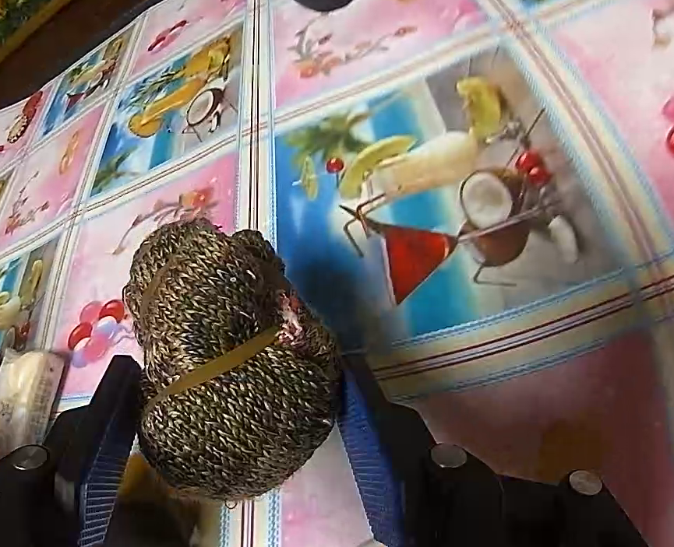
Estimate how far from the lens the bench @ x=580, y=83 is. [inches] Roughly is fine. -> 7 inches or so.
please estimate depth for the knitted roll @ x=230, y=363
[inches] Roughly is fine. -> Roughly 4 inches from the viewpoint.
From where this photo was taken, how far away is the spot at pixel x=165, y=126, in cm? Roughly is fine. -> Depth: 30 centimeters.
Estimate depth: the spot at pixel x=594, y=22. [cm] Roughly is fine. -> It's 18 centimeters away.
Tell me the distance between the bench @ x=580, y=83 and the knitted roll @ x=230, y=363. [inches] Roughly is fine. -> approx 7 inches
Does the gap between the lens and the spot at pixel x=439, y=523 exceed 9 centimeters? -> No.
